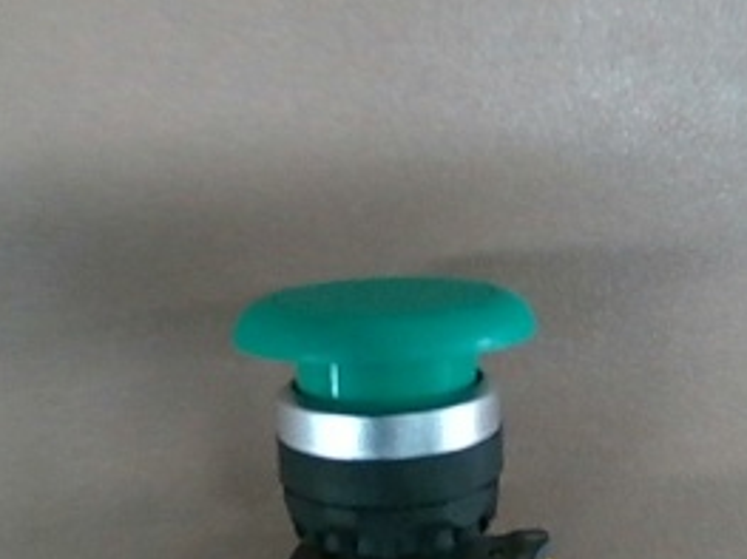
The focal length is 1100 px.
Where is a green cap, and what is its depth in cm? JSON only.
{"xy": [393, 344], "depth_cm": 13.6}
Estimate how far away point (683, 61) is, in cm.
17.0
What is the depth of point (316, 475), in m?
0.139
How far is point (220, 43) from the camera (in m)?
0.170
